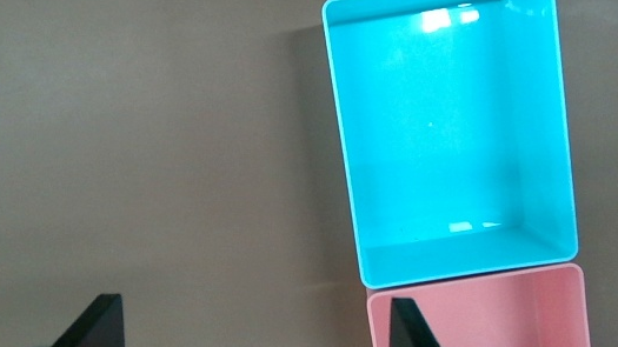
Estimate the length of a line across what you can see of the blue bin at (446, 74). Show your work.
Actual size ≈ 25.0 cm
Opposite edges: (342, 143), (563, 111)
Size in pixels = √((563 − 342)² + (143 − 111)²) = 223 px
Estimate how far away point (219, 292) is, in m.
0.610
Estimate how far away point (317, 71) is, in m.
0.579
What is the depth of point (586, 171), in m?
0.581
